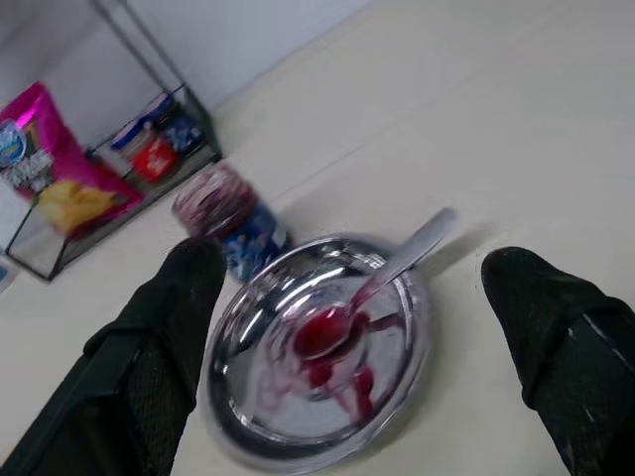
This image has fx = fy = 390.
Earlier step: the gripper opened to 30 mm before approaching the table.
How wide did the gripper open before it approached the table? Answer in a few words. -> 30 mm
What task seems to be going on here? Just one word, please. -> Scooping
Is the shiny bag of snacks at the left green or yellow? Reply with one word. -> Pink
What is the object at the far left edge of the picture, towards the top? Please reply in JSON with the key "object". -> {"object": "snack bag"}
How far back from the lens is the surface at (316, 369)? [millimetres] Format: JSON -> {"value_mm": 232}
